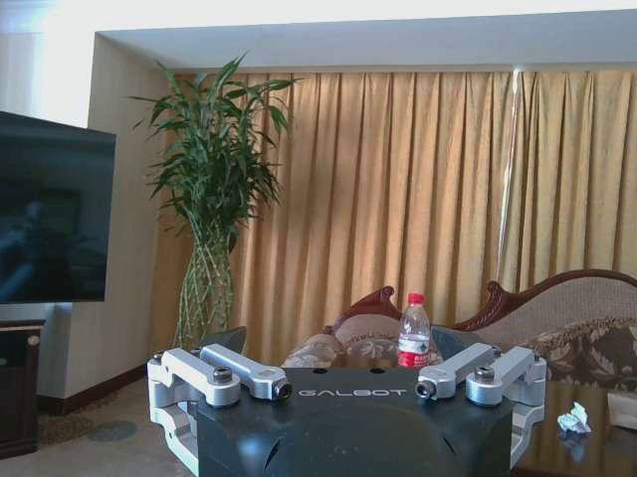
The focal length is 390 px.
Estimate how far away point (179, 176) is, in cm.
225.3
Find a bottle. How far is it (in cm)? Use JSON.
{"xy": [414, 323], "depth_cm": 79.8}
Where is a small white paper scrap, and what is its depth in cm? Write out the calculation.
Pixel: (573, 421)
Opposite edges: (568, 430), (586, 413)
Size in pixels = √((586 − 568)² + (430 − 413)²) = 25 px
Physical size ≈ 4.4 cm
Distance = focal length × physical size ÷ size in pixels = 390 × 4.4 ÷ 25 = 68.6 cm
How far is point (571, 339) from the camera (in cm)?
178.5
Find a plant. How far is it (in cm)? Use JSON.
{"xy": [215, 173], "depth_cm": 214.6}
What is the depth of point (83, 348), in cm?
241.5
